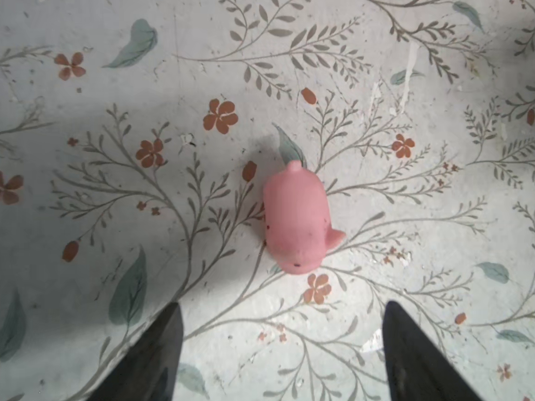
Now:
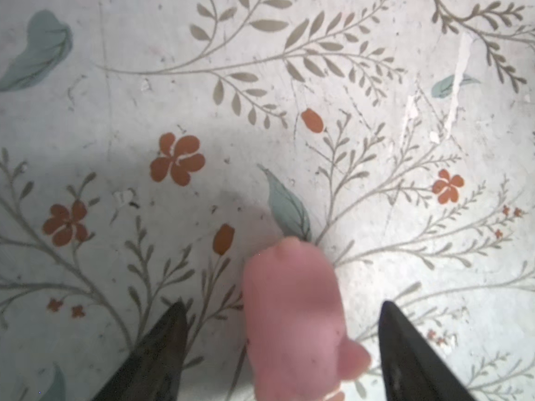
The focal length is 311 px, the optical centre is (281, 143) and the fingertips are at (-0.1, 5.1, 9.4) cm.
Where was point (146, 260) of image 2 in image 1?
[199, 181]
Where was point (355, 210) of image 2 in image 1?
[338, 158]
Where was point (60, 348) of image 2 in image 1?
[143, 235]
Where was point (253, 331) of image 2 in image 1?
[272, 218]
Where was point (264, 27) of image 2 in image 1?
[277, 33]
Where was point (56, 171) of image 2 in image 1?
[145, 119]
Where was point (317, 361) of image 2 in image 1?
[312, 235]
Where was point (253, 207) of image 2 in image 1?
[269, 151]
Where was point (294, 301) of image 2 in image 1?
[298, 197]
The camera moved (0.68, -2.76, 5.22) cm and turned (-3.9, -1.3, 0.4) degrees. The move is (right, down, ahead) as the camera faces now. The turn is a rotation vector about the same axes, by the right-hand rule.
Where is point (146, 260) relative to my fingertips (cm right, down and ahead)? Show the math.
Same point in image 1: (199, 181)
Lens distortion: small
Corrected for the turn = (199, 181) rotated by (3.9, 1.3, -0.4) degrees = (207, 160)
Parallax in y = 160 - 260 = -100 px
Pixels from centre = 160 - 143 = 17 px
Depth = (focal length * move down - pixels from centre * move ahead) / parallax = (311 * (-2.76) - 17 * 5.22) / (-100) = (-858.36 - 88.74) / (-100) = -947.1 / (-100) = 9.5 cm
Right of the camera: about -4.1 cm
Down from the camera: about 3.4 cm
From the fingertips = (right, down, depth) - fingertips = (-4.1, 3.4, 9.5) - (-0.1, 5.1, 9.4) = (-4.0, -1.7, 0.1) cm
Would the fingertips close on that exact spot? maybe
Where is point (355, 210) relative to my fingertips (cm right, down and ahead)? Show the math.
Same point in image 1: (338, 158)
Lens distortion: small
Corrected for the turn = (338, 158) rotated by (3.9, 1.3, -0.4) degrees = (345, 136)
Parallax in y = 136 - 210 = -74 px
Pixels from centre = 136 - 143 = -7 px
Depth = (focal length * move down - pixels from centre * move ahead) / parallax = (311 * (-2.76) - (-7) * 5.22) / (-74) = (-858.36 - (-36.54)) / (-74) = -821.82 / (-74) = 11.1 cm
Right of the camera: about 2.6 cm
Down from the camera: about 2.2 cm
From the fingertips = (right, down, depth) - fingertips = (2.6, 2.2, 11.1) - (-0.1, 5.1, 9.4) = (2.7, -2.9, 1.7) cm
Would the fingertips close on that exact spot? no
